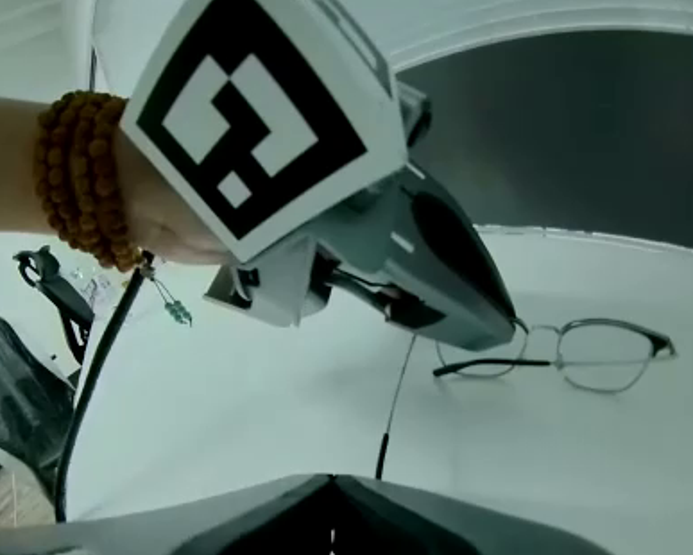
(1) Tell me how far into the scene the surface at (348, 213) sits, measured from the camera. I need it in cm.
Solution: Approximately 11.3cm
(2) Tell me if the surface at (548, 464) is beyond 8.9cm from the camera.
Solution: Yes
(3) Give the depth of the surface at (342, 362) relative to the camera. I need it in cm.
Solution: Approximately 24.6cm
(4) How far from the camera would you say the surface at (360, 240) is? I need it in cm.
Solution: Approximately 11.0cm
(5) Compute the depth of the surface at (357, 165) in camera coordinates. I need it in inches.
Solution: Approximately 3.2in
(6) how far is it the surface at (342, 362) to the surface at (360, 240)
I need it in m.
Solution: Approximately 0.166m
